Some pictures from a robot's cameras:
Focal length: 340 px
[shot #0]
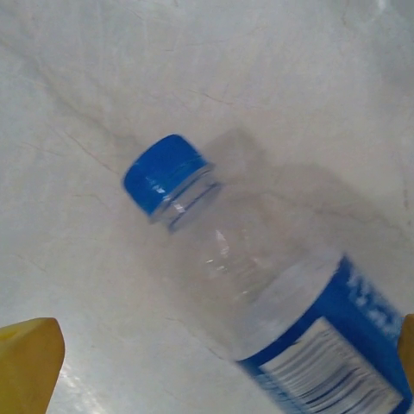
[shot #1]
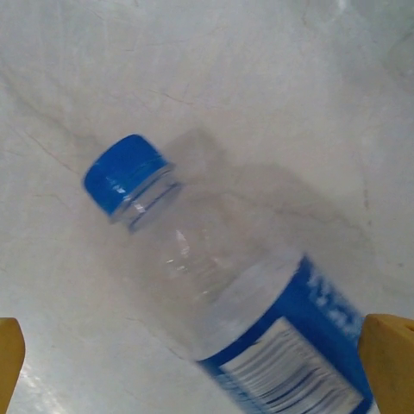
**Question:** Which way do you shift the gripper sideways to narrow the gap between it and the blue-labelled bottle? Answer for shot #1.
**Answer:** right

